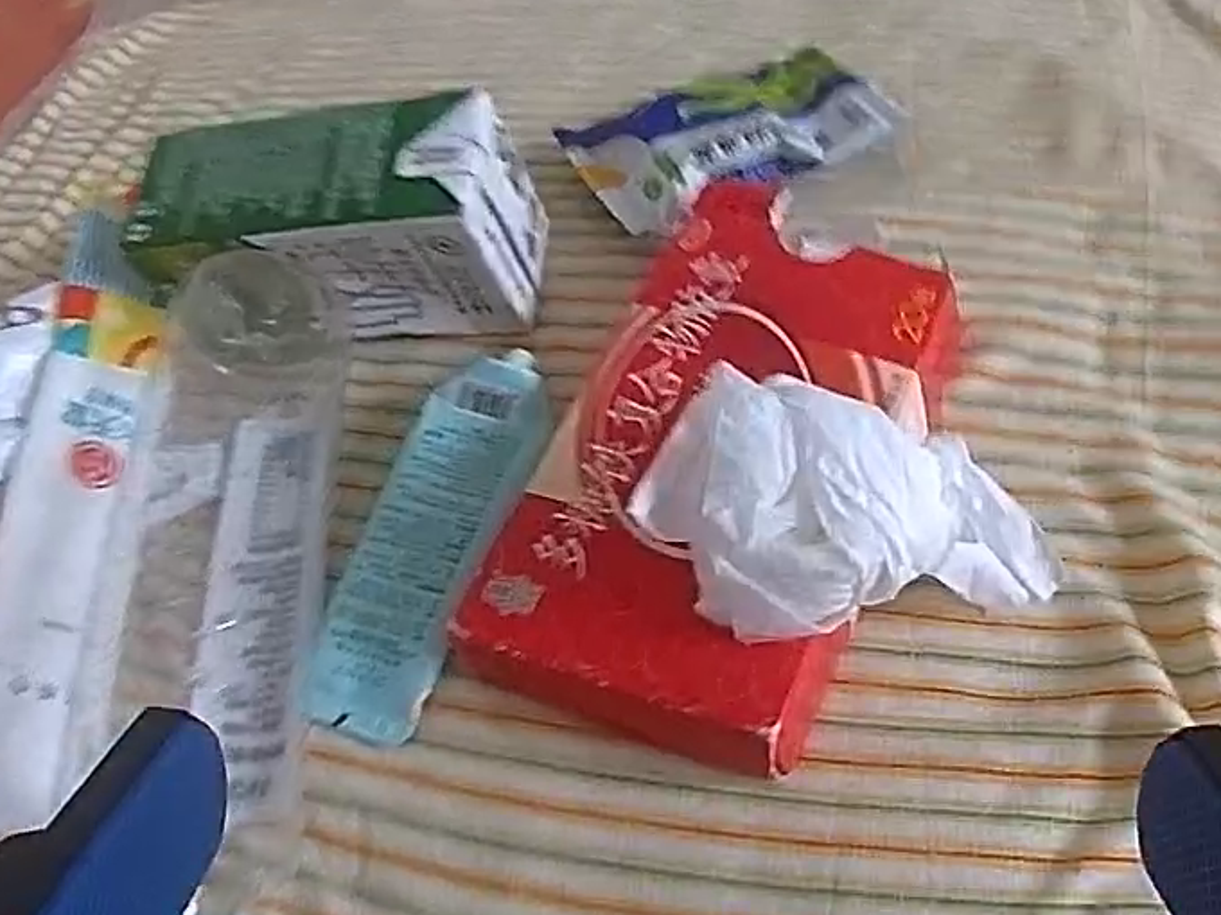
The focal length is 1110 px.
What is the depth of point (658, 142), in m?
0.331
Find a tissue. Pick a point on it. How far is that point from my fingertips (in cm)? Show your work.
Where the fingertips would meet: pixel (684, 702), depth ≈ 12.9 cm
Tissue: pixel (808, 506), depth ≈ 20.1 cm
Forward = object depth − fingertip depth = 20.1 − 12.9 = 7.2 cm
Right of the fingertips ≈ 2.3 cm
Down from the fingertips ≈ -1.6 cm
Total distance = √(forward² + right² + down²) = √(7.2² + 2.3² + (-1.6)²) = 7.7 cm
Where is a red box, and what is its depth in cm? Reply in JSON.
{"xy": [579, 610], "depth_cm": 22.7}
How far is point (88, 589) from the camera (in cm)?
25.2
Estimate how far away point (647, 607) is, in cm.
22.4
